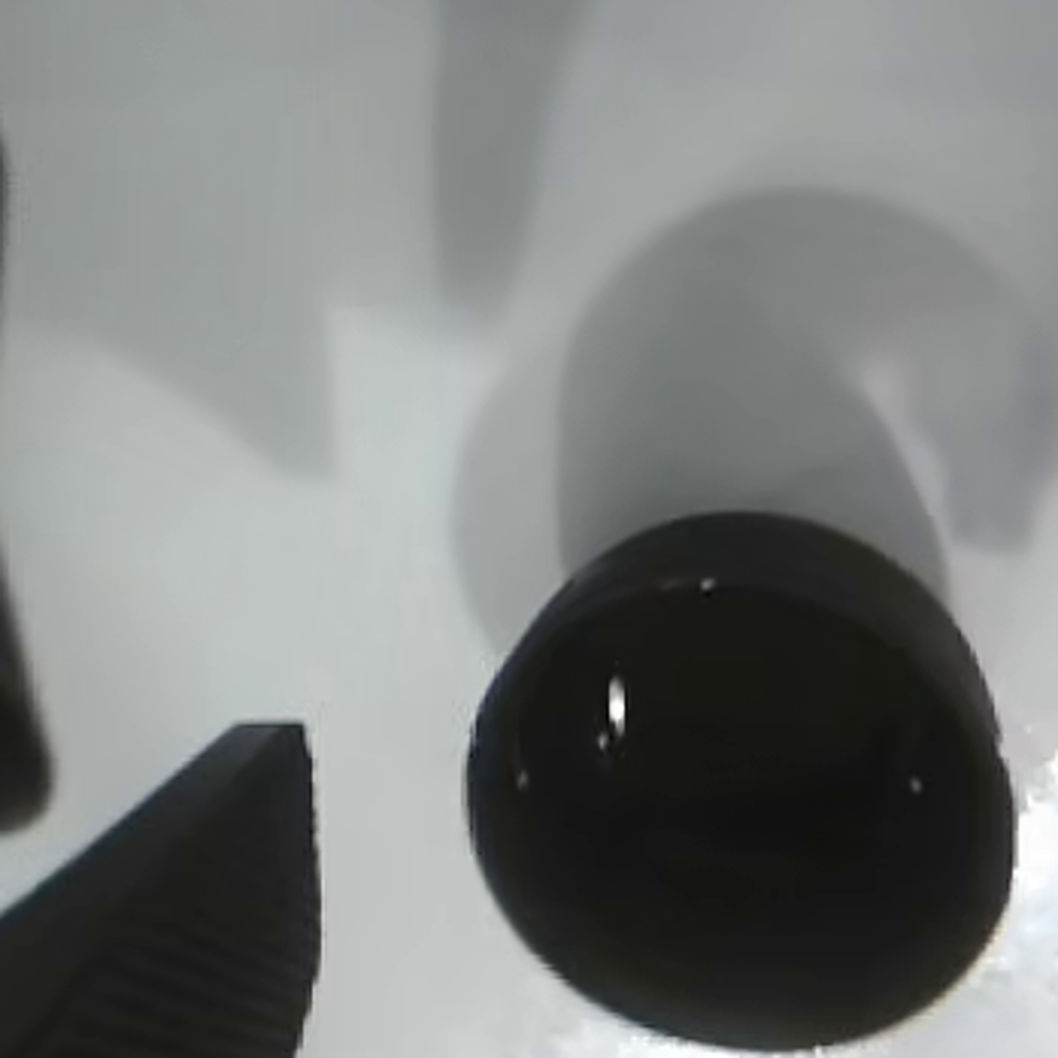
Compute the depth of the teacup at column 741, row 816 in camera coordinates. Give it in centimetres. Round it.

17 cm.

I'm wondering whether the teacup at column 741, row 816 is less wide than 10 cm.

Yep.

